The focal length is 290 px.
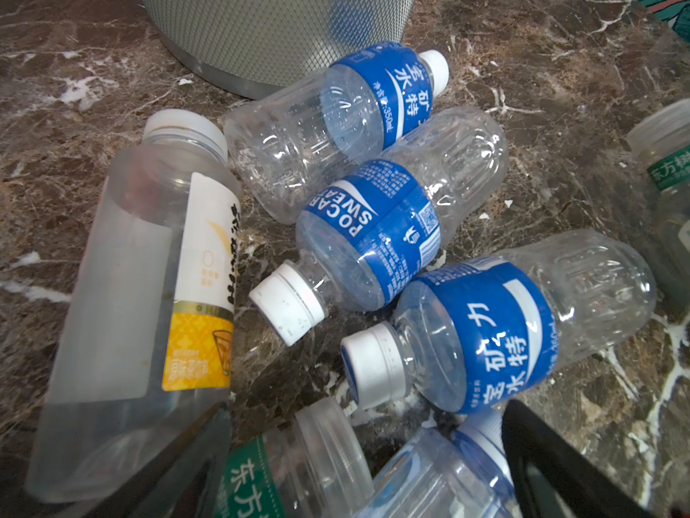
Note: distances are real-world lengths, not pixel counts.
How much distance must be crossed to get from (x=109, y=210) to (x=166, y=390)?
7.2 centimetres

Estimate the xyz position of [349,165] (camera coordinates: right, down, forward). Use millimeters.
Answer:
(3, -49, 160)

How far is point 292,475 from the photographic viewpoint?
0.104m

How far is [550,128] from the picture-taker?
0.264m

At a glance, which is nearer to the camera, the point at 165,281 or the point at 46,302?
the point at 165,281

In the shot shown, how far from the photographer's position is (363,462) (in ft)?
0.360

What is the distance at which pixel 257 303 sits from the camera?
12.6 cm

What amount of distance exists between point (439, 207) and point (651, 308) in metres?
0.119

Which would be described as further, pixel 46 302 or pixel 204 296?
pixel 46 302

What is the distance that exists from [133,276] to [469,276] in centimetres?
13.6

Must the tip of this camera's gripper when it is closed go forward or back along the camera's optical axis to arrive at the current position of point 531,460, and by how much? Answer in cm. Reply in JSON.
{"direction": "back", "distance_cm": 1.7}

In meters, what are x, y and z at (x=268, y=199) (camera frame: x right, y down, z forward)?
(-0.040, -0.030, 0.159)

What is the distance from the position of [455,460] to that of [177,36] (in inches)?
11.35

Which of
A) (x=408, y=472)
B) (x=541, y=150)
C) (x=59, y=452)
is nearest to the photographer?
(x=59, y=452)

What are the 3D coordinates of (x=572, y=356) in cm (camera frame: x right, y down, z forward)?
(11.3, 4.5, 13.8)

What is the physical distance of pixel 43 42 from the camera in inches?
8.41

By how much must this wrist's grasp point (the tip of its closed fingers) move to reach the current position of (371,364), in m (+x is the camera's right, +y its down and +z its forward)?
(0.006, -0.007, 0.026)

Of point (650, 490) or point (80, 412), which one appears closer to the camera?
point (80, 412)

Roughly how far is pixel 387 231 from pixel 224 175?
3.31 inches

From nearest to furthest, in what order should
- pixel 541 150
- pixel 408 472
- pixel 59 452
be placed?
pixel 59 452, pixel 408 472, pixel 541 150

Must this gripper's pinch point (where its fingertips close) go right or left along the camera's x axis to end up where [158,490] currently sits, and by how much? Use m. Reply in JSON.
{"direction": "left", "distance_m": 0.046}

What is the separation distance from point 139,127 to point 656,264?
0.404 meters

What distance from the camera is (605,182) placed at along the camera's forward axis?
248mm

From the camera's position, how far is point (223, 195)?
142 millimetres

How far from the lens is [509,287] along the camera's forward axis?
12.4 cm

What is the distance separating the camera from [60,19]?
223 millimetres

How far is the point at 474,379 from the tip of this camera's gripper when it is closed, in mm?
49
